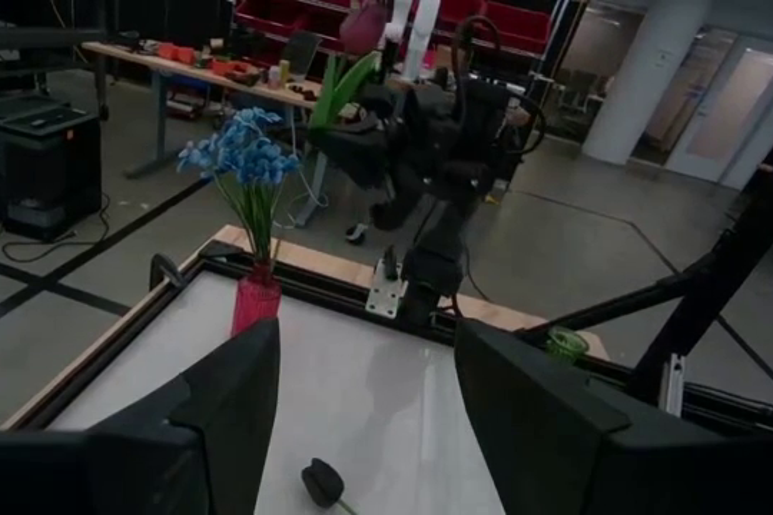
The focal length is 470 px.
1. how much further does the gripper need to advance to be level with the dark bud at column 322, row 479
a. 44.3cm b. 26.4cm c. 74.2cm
b
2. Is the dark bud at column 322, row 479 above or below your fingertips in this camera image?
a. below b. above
a
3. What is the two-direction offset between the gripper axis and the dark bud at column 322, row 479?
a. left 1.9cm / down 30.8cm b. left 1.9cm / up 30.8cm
a
